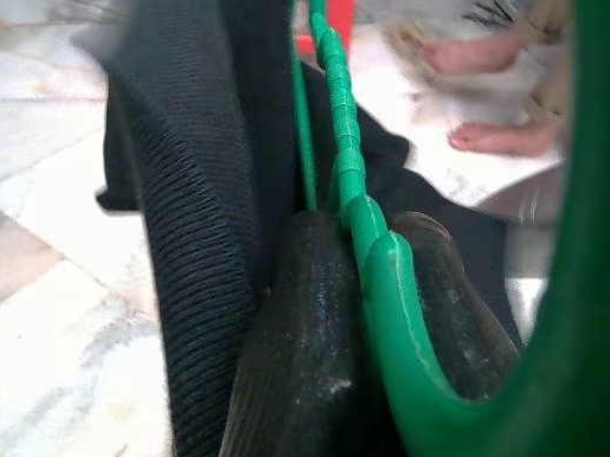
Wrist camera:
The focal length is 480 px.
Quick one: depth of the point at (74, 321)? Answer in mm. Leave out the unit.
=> 806
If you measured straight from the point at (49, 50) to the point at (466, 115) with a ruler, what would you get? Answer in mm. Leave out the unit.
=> 964
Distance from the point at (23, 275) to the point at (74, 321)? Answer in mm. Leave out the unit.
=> 124
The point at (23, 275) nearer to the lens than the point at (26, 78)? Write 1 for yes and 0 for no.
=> 1
